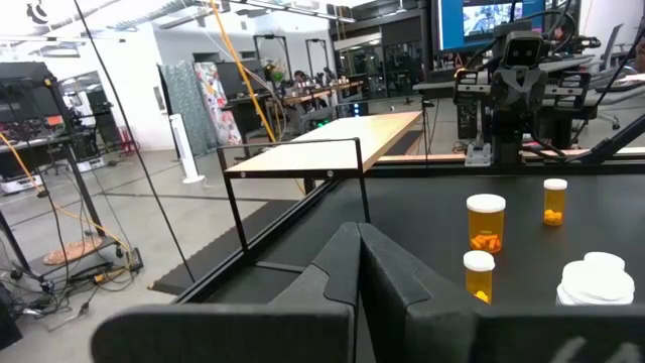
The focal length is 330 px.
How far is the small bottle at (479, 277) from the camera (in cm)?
29.2
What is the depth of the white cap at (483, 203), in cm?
39.9
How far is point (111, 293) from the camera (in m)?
2.106
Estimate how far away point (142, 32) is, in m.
5.046
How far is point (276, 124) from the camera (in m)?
4.504
